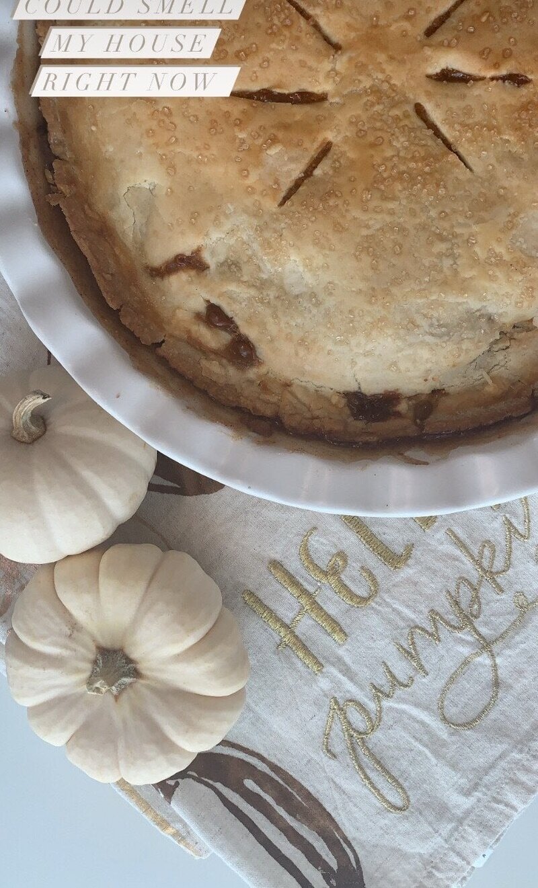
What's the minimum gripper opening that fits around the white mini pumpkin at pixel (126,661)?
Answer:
9.2 cm.
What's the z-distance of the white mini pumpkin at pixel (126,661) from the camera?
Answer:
39.2 cm.
